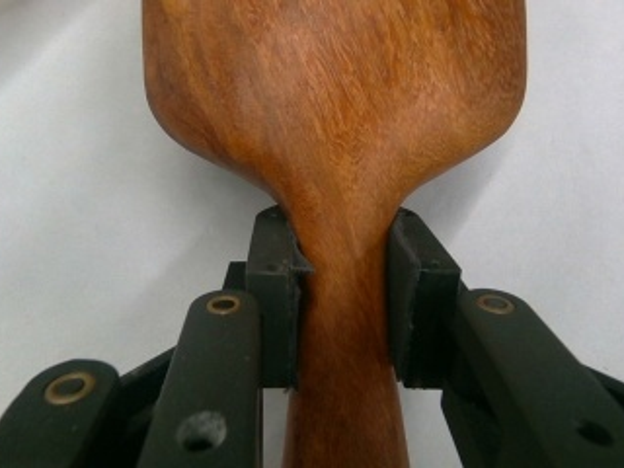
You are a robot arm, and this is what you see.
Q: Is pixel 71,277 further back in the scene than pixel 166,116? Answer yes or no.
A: Yes.
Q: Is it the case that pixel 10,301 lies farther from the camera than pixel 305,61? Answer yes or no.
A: Yes.
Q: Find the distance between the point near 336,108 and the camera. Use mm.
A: 73
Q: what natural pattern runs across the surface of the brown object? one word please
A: grain
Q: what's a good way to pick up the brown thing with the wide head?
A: by its narrow neck
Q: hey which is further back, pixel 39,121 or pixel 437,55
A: pixel 39,121
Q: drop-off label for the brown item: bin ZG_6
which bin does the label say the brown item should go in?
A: bin ZG_6
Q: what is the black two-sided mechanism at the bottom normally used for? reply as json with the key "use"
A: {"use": "gripping objects"}
